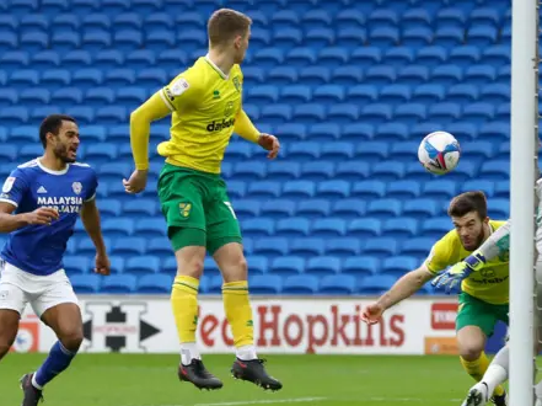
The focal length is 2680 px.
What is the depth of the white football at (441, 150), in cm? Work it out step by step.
Endpoints: (438, 130), (438, 175)
Physical size ≈ 28.2 cm
Apparent size = 175 - 130 = 45 px
Distance = focal length × physical size / apparent size = 2680 × 28.2 / 45 = 1679.5 cm
